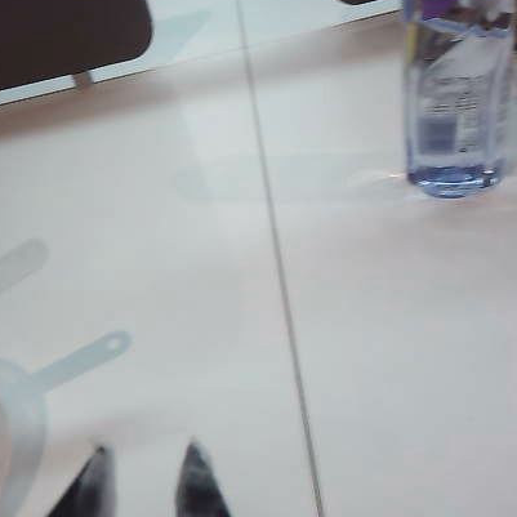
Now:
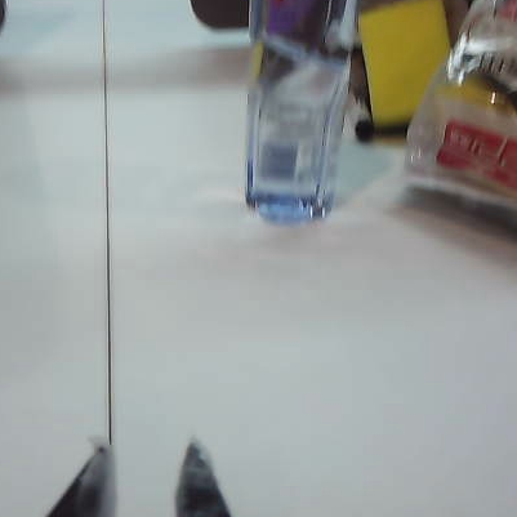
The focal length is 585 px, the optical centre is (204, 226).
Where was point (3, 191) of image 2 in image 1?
[173, 194]
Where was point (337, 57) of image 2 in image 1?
[499, 23]
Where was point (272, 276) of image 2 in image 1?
[445, 254]
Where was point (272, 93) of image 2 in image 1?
[429, 71]
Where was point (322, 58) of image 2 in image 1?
[483, 28]
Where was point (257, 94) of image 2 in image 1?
[413, 75]
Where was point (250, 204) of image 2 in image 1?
[413, 180]
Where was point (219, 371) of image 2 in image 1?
[402, 352]
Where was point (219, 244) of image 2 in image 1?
[385, 225]
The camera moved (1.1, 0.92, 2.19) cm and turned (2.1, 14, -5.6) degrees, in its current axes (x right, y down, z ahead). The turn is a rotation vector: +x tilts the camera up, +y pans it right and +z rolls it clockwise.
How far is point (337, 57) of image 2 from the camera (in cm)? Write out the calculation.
Same point in image 1: (499, 23)
Lens distortion: small
Without the rotation = (499, 23) rotated by (-2.1, -14, 5.6) degrees = (350, 83)
Disparity in y = 83 − 57 = 26 px
Pixels from centre = 83 − 226 = -143 px
Depth = (focal length × move down − pixels from centre × move ahead) ÷ disparity = (585 × 0.92 − (-143) × 2.19) ÷ 26 = (538.2 − (-313.17)) ÷ 26 = 851.37 ÷ 26 = 32.7 cm
